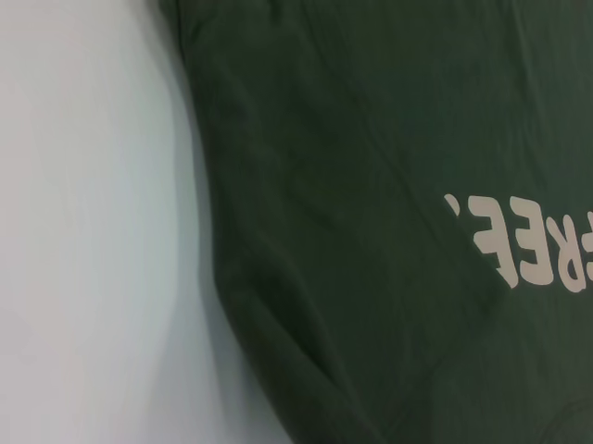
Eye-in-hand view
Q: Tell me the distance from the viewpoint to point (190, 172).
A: around 21.3 cm
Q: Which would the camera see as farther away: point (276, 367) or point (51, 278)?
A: point (276, 367)
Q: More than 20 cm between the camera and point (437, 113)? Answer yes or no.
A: yes
